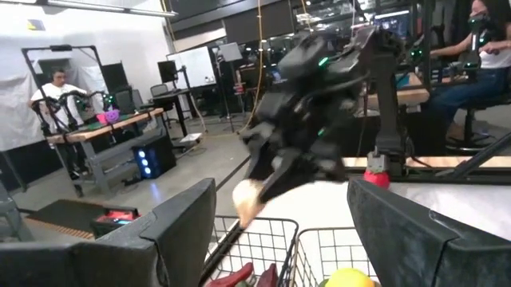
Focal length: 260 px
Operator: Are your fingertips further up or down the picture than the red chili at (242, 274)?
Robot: The fingertips are further up in the picture.
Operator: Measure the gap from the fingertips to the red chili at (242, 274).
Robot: Looks like 0.434m.
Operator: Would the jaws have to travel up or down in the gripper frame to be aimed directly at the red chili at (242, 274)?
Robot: It's down in the gripper's frame.
